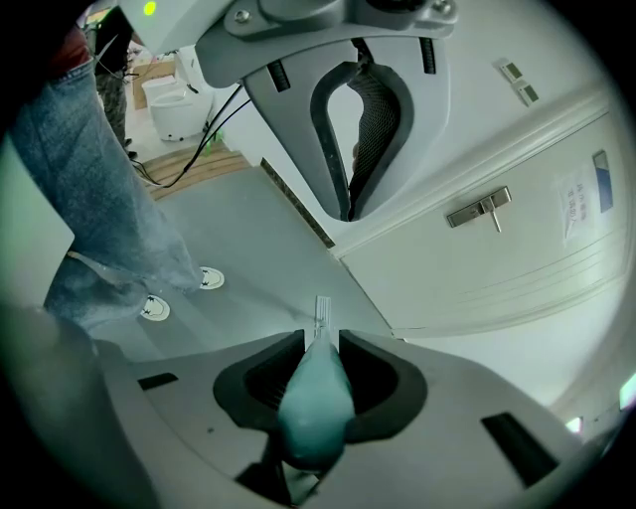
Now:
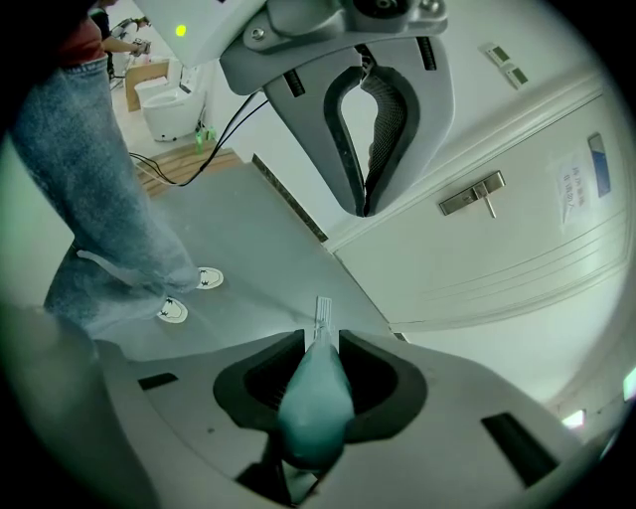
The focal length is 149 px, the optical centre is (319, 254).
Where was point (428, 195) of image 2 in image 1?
[437, 207]
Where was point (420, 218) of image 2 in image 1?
[428, 229]
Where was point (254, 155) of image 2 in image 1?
[263, 159]
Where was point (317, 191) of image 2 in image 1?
hidden
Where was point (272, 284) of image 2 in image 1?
[279, 290]
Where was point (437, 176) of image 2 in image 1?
[446, 189]
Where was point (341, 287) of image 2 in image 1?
[346, 293]
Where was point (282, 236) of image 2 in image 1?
[290, 241]
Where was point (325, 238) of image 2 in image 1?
[332, 244]
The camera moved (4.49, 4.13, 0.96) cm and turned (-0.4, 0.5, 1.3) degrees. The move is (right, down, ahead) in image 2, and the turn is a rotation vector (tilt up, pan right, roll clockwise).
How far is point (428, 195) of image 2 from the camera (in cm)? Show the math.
Match in image 1: (437, 207)
Lens distortion: too large to triangulate
Depth by eye ~ 68.9 cm
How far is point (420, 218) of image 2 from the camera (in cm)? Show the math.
Match in image 1: (428, 229)
Lens distortion: too large to triangulate
Depth by eye ~ 78.1 cm
